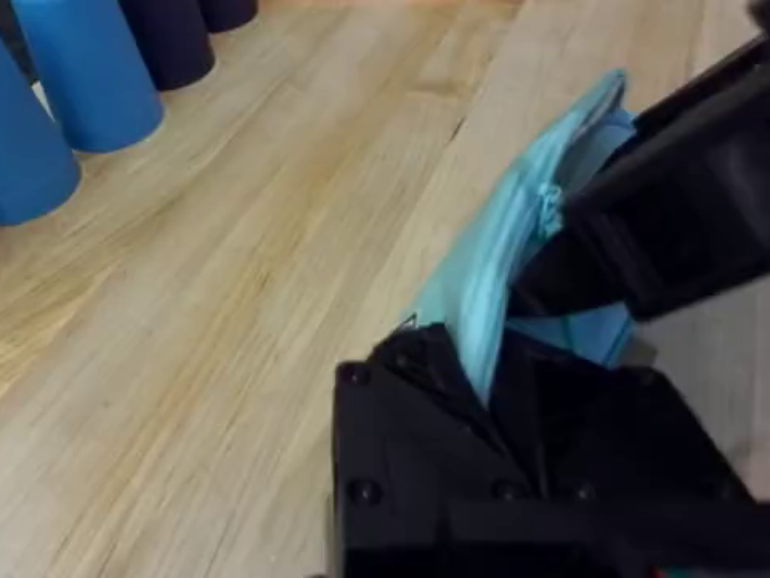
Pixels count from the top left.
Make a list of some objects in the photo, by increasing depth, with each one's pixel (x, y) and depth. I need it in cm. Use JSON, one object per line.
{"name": "blue plastic cup", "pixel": [97, 84], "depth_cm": 36.7}
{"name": "dark purple cup", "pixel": [172, 36], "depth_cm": 41.4}

